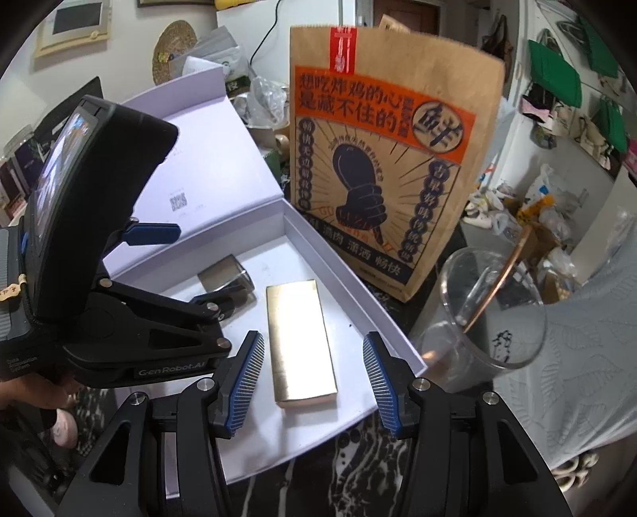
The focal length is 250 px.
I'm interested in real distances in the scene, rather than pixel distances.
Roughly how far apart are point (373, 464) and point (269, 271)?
22.1 cm

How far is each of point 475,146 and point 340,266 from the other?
0.466 feet

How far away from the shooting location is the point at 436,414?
55 millimetres

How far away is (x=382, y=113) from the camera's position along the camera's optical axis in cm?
13.5

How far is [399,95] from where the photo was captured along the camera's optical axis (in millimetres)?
118

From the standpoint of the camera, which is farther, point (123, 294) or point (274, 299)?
point (274, 299)

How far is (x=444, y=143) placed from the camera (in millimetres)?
122

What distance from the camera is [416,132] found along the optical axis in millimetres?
129

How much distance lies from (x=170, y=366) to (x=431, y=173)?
7.42 inches

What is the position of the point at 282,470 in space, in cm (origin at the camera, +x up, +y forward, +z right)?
(-16.1, 14.9, -2.5)

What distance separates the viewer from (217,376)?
0.080m

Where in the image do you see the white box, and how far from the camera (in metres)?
(392,338), 0.174 metres

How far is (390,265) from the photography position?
221 millimetres

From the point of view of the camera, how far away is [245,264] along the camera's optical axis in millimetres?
276

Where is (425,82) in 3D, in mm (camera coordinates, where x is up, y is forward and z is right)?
(110, 101, 65)

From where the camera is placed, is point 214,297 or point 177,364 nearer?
point 177,364

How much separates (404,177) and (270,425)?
0.723ft

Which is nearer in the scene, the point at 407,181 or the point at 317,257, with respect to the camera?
the point at 407,181
